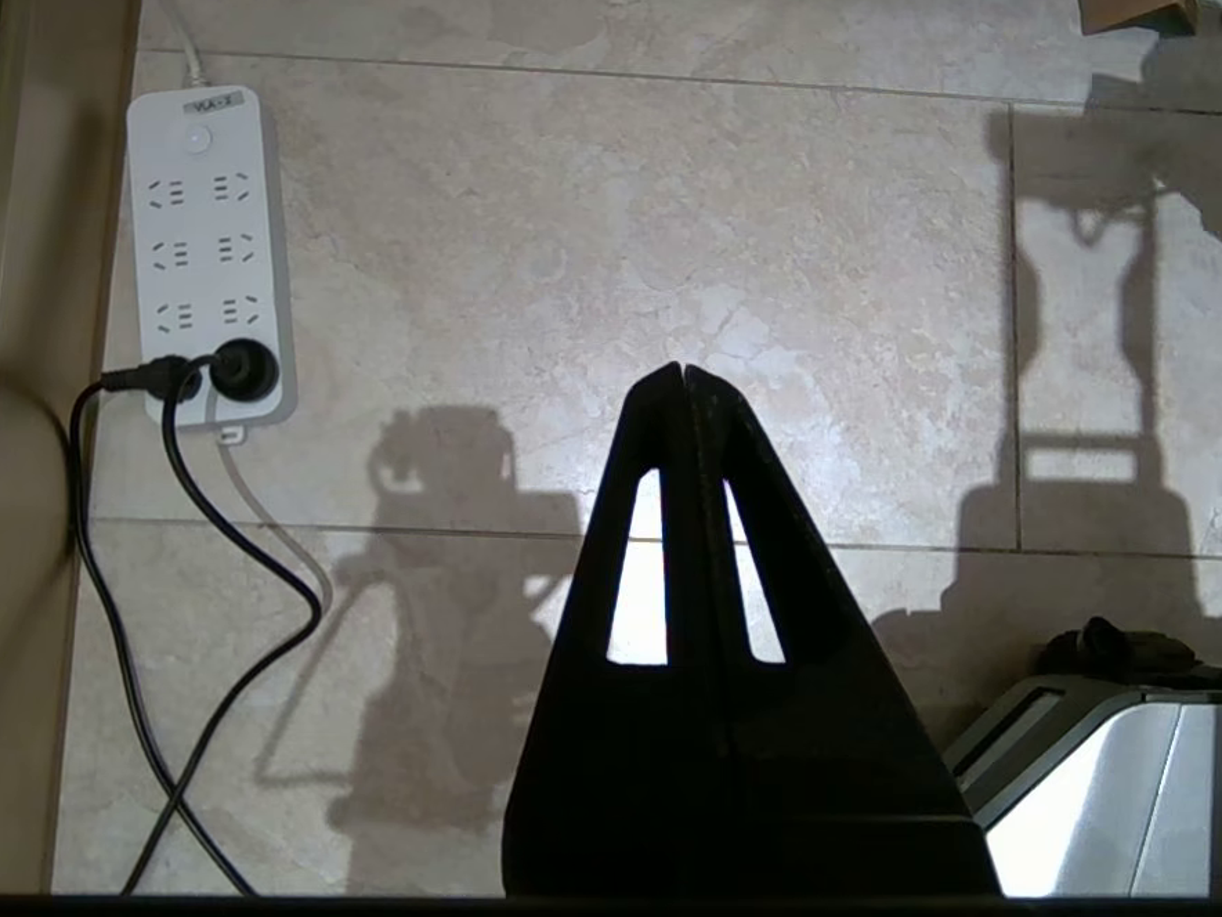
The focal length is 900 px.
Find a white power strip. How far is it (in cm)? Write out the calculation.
Location: (209, 234)
Edge pixels: (198, 89), (222, 433)
Span in the image = sqrt((222 - 198)^2 + (433 - 89)^2) = 345 px
Physical span: about 23.0 cm
Depth = focal length * physical span / span in the image = 900 * 23.0 / 345 = 60.0 cm
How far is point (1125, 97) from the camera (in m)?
0.67
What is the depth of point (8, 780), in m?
0.53
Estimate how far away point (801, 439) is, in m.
0.63
